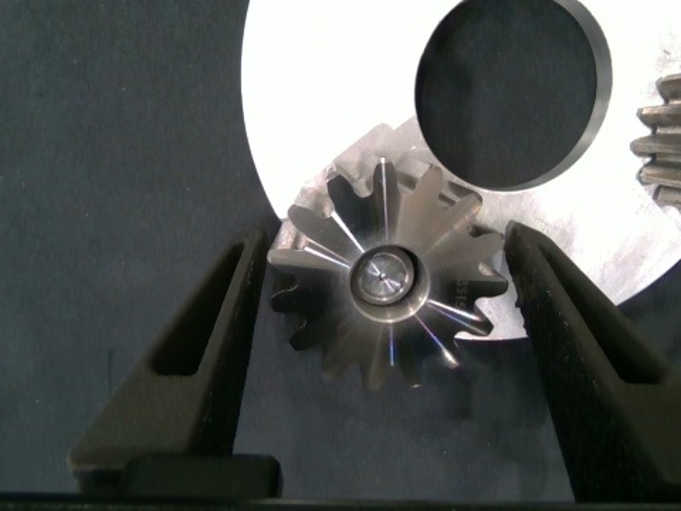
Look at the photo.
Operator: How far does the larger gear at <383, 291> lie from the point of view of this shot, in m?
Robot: 0.104 metres
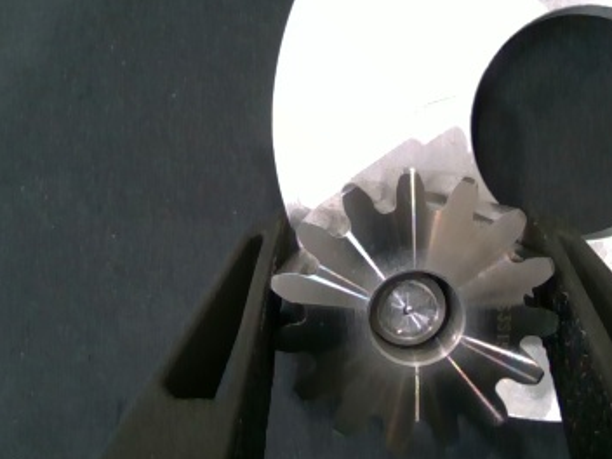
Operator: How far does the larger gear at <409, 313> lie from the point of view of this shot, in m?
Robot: 0.096 metres
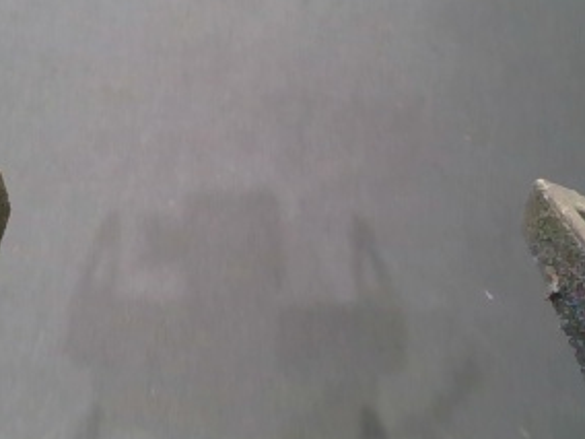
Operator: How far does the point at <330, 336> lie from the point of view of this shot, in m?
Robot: 0.273 metres
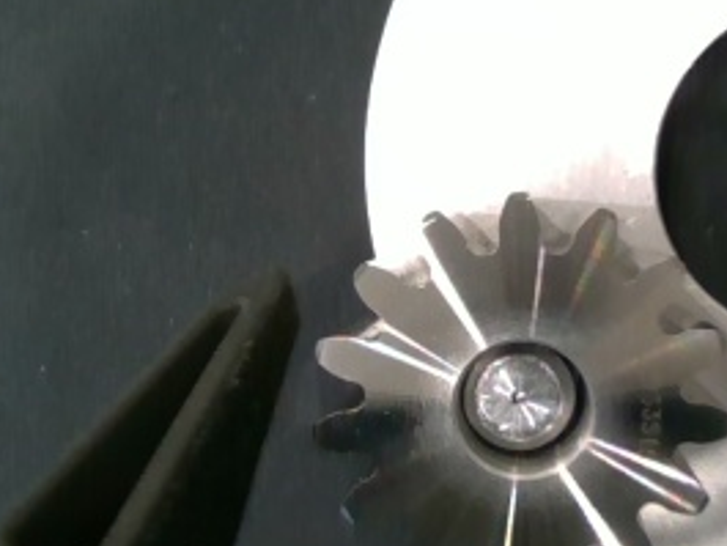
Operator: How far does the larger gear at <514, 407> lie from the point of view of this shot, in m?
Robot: 0.103 metres
